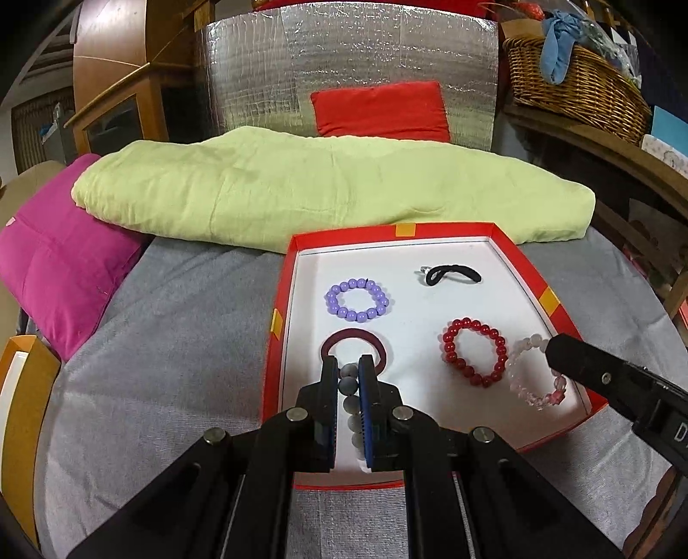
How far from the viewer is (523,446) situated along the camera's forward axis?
13.5 cm

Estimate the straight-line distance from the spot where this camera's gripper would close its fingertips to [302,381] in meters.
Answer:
0.08

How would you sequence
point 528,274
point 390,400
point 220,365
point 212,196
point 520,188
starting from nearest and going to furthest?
point 390,400 → point 220,365 → point 528,274 → point 212,196 → point 520,188

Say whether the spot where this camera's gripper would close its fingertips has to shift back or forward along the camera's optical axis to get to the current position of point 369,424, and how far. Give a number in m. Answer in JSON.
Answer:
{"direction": "back", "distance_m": 0.054}

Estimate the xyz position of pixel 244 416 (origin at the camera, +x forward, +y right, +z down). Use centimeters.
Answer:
(17.7, -7.6, 9.2)

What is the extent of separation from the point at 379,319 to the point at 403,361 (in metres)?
0.05

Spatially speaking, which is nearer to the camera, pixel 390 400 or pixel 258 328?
pixel 390 400

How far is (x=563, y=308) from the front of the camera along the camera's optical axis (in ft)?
0.62

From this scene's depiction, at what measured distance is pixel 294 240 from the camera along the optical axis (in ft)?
1.00

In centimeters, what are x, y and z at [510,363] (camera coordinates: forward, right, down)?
(18.3, 13.9, 5.7)

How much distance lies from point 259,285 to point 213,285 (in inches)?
2.46

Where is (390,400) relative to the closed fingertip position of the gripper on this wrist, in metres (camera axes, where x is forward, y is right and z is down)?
(-0.043, 0.017, 0.003)

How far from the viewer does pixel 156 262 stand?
0.32 metres

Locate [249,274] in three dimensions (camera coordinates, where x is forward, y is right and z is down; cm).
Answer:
(30.2, -11.3, -2.5)

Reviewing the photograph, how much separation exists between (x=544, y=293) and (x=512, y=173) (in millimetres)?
249

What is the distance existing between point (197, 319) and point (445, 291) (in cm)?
26.1

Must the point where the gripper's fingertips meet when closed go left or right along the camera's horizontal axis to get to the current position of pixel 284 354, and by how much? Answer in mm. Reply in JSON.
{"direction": "left", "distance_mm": 48}

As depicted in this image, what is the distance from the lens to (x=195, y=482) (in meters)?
0.05

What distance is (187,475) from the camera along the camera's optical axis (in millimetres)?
50

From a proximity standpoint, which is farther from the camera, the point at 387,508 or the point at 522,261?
the point at 522,261

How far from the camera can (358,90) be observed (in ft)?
2.05

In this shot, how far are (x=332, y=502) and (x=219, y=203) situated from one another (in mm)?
313

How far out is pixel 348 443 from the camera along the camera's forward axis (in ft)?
0.51

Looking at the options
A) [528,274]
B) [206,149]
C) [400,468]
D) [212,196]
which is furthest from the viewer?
[206,149]

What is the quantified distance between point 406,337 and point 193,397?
19.0 cm

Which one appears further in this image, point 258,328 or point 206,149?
point 206,149

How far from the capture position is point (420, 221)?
0.32 m
